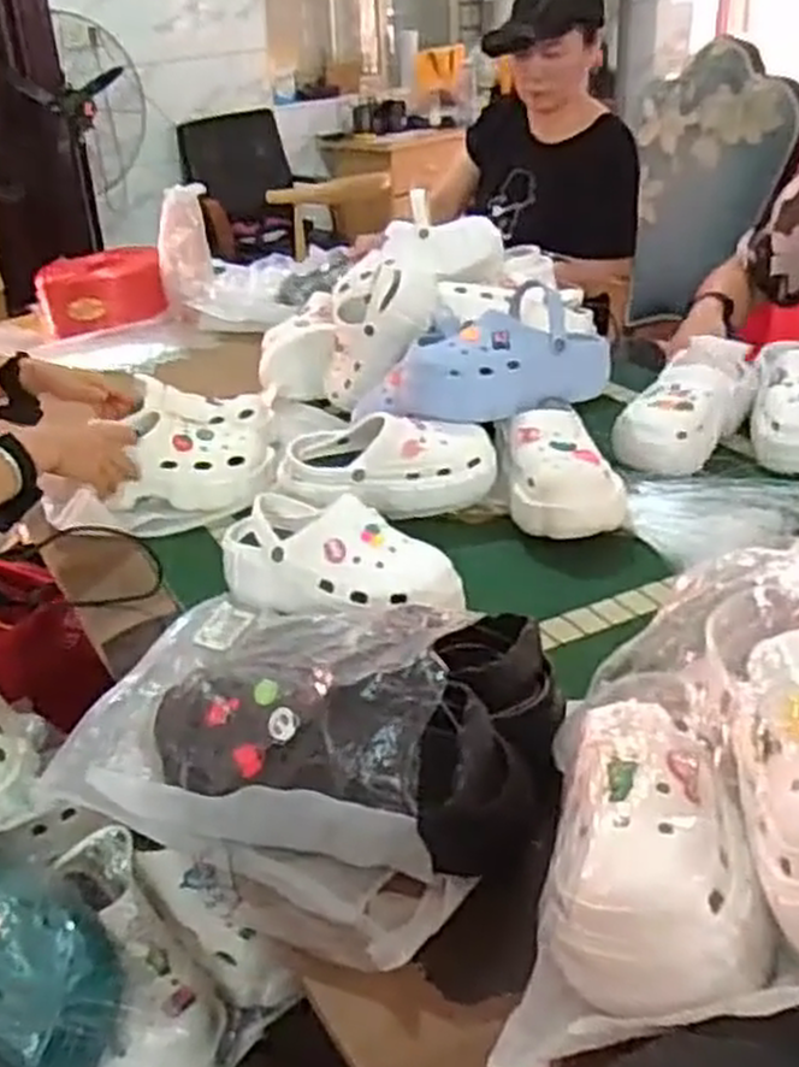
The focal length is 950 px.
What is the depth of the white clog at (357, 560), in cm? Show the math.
Endpoints: (222, 560), (451, 560)
True span: about 22.5 cm
Span in pixels = 451 - 222 = 229 px
Distance = focal length * true span / span in pixels = 950 * 22.5 / 229 = 93.3 cm
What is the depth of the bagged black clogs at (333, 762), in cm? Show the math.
Endpoints: (38, 785), (556, 782)
True span: about 39.2 cm
Span in pixels = sqrt((556 - 38)^2 + (785 - 782)^2) = 518 px
Distance = focal length * true span / span in pixels = 950 * 39.2 / 518 = 71.9 cm
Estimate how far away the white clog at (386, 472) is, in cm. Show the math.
Endpoints: (284, 452), (495, 481)
True span: about 24.8 cm
Span in pixels = sqrt((495 - 284)^2 + (481 - 452)^2) = 213 px
Distance = focal length * true span / span in pixels = 950 * 24.8 / 213 = 110.6 cm
